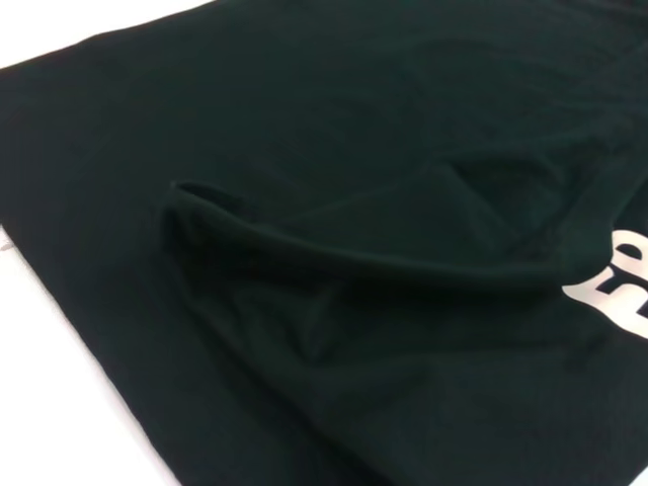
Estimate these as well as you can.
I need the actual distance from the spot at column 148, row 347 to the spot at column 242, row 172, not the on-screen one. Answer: approx. 0.119 metres
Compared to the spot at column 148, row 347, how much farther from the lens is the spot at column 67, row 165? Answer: approx. 0.077 metres
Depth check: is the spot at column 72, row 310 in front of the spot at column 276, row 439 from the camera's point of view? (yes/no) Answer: no
